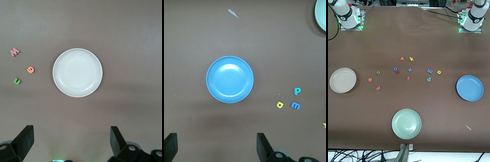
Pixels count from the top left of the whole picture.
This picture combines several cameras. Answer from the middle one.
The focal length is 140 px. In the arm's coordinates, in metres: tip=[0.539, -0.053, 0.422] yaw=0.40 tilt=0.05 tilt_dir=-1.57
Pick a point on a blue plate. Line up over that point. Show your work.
Blue plate: at (230, 79)
Where the gripper would land: (225, 85)
Gap right in the image ~ 0.020 m
Gap up in the image ~ 0.027 m
Image right, in the arm's axes = (cos(yaw), sin(yaw)) = (cos(0.40), sin(0.40)) = (0.921, 0.389)
Image up, in the arm's axes = (-sin(yaw), cos(yaw)) = (-0.389, 0.921)
Move = gap right * image right + gap up * image up = 0.020 * (0.921, 0.389) + 0.027 * (-0.389, 0.921) = (0.008, 0.033) m
Target = tip + move = (0.539, -0.053) + (0.008, 0.033) = (0.547, -0.020) m
Length of the move = sqrt(0.008**2 + 0.033**2) = 0.034 m
Lined up already (within 0.02 m)? 0.034 >= 0.02, so no
